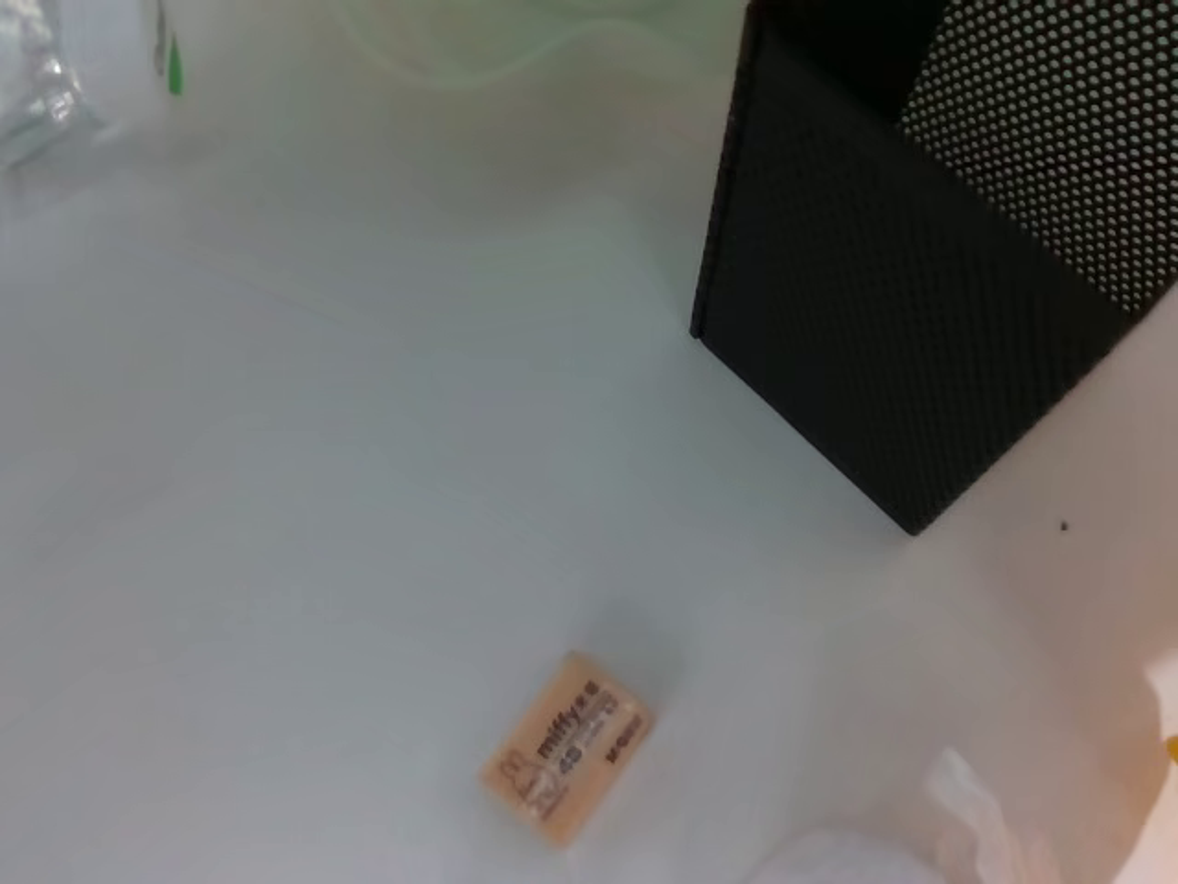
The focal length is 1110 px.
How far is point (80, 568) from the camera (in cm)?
24.3
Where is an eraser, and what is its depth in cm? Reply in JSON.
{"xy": [582, 728], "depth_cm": 22.1}
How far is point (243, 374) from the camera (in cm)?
26.0
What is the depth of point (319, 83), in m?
0.291
